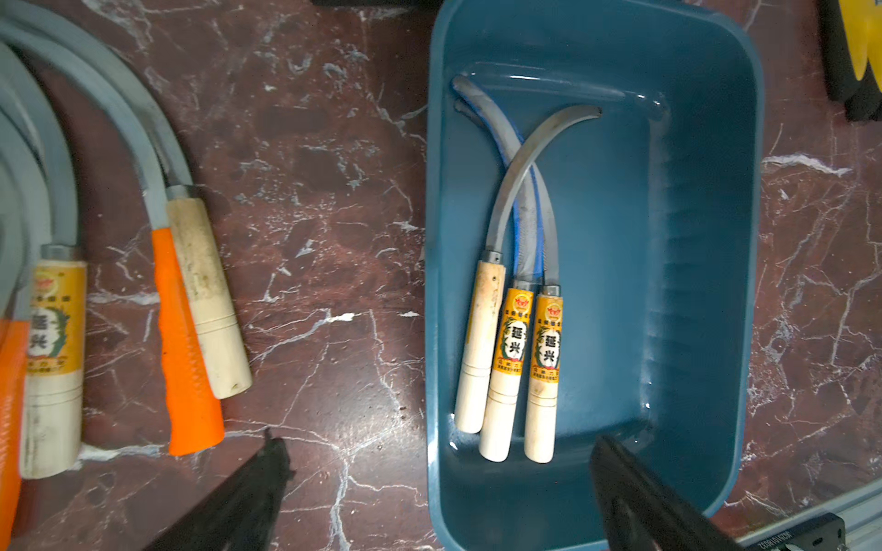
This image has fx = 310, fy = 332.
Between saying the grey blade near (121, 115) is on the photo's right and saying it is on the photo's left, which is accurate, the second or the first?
The second.
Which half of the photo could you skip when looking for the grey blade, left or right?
Right.
